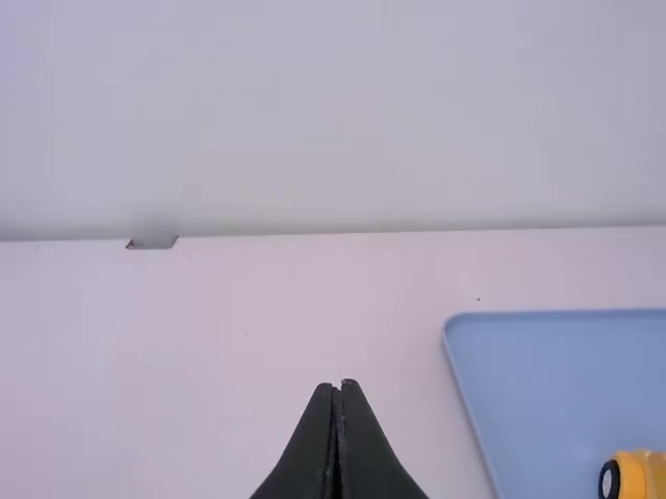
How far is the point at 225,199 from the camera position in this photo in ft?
1.886

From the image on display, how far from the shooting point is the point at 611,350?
0.375 metres

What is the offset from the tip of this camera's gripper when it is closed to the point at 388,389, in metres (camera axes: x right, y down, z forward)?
(0.045, 0.079, 0.249)

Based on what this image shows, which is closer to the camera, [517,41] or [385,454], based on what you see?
[385,454]

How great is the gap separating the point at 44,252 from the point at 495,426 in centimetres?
58.2

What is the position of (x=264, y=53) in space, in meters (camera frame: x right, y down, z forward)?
(-0.082, -0.238, 0.480)

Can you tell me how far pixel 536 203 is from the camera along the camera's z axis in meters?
0.585

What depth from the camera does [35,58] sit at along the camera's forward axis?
0.479 m

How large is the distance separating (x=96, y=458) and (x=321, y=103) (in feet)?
1.414

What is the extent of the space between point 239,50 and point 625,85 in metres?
0.478

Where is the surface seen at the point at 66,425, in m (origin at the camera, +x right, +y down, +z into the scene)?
(-0.210, 0.134, 0.316)

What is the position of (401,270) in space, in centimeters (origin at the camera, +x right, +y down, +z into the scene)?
(8.1, 2.0, 49.8)

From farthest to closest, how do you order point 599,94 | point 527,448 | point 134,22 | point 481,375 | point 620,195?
point 620,195 → point 599,94 → point 134,22 → point 481,375 → point 527,448

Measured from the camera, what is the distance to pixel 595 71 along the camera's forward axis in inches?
19.52

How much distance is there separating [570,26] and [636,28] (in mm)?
77

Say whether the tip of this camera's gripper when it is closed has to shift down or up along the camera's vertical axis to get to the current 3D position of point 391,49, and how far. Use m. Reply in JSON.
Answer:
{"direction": "up", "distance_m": 0.277}

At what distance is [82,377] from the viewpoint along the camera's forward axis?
35.7 cm

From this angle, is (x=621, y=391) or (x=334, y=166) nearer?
(x=621, y=391)

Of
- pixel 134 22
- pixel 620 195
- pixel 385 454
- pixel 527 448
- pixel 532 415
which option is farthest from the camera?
pixel 620 195

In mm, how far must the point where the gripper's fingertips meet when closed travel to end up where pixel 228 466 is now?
236

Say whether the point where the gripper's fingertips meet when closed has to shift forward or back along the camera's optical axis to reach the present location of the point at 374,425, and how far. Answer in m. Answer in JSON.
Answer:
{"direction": "back", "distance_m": 0.024}

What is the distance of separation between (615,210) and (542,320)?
302 millimetres

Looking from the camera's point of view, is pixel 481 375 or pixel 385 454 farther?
pixel 481 375

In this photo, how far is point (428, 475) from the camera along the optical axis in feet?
0.916

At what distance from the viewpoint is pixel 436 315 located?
0.426 meters

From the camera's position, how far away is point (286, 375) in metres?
0.358

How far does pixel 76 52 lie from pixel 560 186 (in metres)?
0.647
